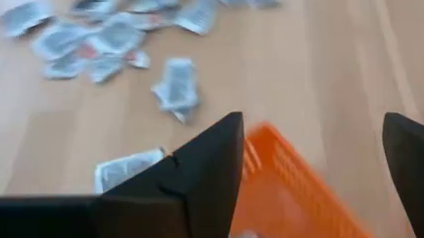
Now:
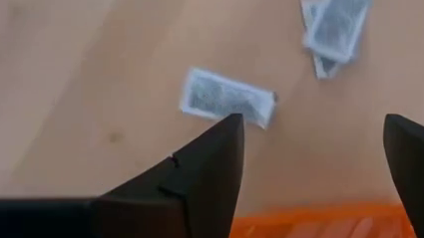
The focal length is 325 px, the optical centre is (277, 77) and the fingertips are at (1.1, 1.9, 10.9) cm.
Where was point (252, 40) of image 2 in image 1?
[130, 125]
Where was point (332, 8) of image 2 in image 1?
[172, 82]
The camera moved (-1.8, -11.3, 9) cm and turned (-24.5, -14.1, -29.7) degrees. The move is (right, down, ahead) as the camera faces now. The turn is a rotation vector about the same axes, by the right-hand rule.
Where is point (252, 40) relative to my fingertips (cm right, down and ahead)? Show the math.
In image 1: (130, 125)
Lens distortion: small
Without the rotation = (130, 125) rotated by (24.5, 14.1, 29.7) degrees = (241, -70)
Shift in y = -70 − 40 = -110 px
Pixels from centre = -70 − 77 = -147 px
Depth = (focal length × move down − pixels from centre × move ahead) / shift = (325 × (-11.3) − (-147) × 9) / (-110) = (-3672.5 − (-1323)) / (-110) = -2349.5 / (-110) = 21.4 cm
Right of the camera = (x − centre x) × depth / focal length = (252 − 277) × 21.4 / 325 = -1.6 cm
Down from the camera = (y − centre y) × depth / focal length = (40 − 77) × 21.4 / 325 = -2.4 cm
From the fingertips = (right, down, depth) − fingertips = (-1.6, -2.4, 21.4) − (1.1, 1.9, 10.9) = (-2.7, -4.3, 10.5) cm
Would the fingertips close on that exact spot? no
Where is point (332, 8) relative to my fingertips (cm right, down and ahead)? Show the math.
In image 1: (172, 82)
Lens distortion: small
Without the rotation = (172, 82) rotated by (24.5, 14.1, 29.7) degrees = (296, -94)
Shift in y = -94 − 8 = -102 px
Pixels from centre = -94 − 77 = -171 px
Depth = (focal length × move down − pixels from centre × move ahead) / shift = (325 × (-11.3) − (-171) × 9) / (-102) = (-3672.5 − (-1539)) / (-102) = -2133.5 / (-102) = 20.9 cm
Right of the camera = (x − centre x) × depth / focal length = (332 − 277) × 20.9 / 325 = 3.5 cm
Down from the camera = (y − centre y) × depth / focal length = (8 − 77) × 20.9 / 325 = -4.4 cm
From the fingertips = (right, down, depth) − fingertips = (3.5, -4.4, 20.9) − (1.1, 1.9, 10.9) = (2.4, -6.3, 10.0) cm
Would the fingertips close on that exact spot? no
